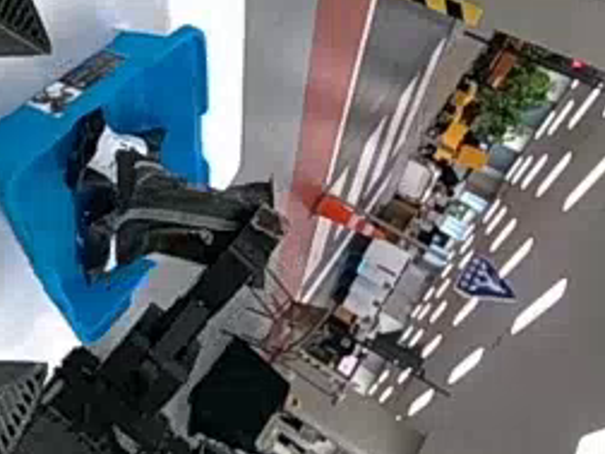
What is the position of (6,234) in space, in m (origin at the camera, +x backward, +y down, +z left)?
(-0.463, 0.007, 0.282)

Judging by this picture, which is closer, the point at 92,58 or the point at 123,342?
the point at 123,342

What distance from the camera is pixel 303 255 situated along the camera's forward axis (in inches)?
226.59

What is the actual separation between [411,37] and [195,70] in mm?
5006

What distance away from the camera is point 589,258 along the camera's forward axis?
550.0 cm

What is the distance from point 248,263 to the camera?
36.0 centimetres

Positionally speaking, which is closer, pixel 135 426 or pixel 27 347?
pixel 135 426

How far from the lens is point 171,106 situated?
0.54 m

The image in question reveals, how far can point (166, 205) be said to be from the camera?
34.9 centimetres

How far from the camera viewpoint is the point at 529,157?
31.712ft

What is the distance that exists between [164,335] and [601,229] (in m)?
6.07

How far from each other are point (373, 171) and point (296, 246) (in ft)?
6.49

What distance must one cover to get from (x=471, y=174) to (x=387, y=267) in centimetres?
250.8

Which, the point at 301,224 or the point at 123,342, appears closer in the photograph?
the point at 123,342

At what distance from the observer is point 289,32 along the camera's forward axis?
270.4 cm

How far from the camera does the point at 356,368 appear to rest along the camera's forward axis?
8.16m

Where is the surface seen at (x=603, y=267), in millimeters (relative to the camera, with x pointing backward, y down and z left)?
(-5086, 365, -2703)

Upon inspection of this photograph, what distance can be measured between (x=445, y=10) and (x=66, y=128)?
244.7cm

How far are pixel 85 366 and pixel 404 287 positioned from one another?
29.255 ft

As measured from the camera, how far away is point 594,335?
4.51m

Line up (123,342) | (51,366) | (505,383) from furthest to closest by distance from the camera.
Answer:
1. (505,383)
2. (51,366)
3. (123,342)

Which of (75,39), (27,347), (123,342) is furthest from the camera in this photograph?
(27,347)

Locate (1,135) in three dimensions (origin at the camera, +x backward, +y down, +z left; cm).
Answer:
(-37.2, -7.0, 23.2)
